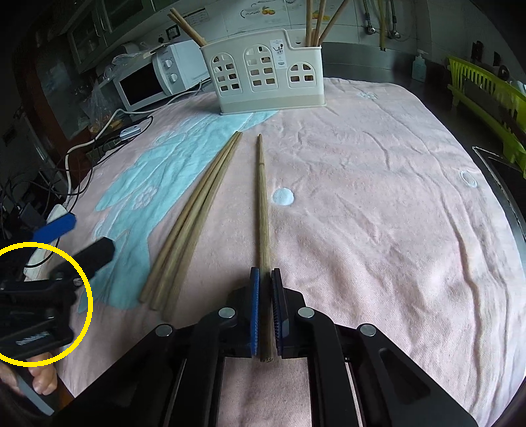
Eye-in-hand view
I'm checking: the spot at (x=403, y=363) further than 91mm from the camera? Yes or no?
No
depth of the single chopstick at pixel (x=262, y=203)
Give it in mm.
The camera is 169mm from the single chopstick at pixel (x=262, y=203).
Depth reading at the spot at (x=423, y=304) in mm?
About 91mm from the camera.
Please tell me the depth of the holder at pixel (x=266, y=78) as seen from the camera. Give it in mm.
Looks like 265mm.
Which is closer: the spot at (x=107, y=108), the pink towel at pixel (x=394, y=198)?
The pink towel at pixel (x=394, y=198) is in front.
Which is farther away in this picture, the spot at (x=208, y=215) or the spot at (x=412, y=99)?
The spot at (x=412, y=99) is further away.
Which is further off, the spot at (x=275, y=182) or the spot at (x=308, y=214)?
The spot at (x=275, y=182) is further away.
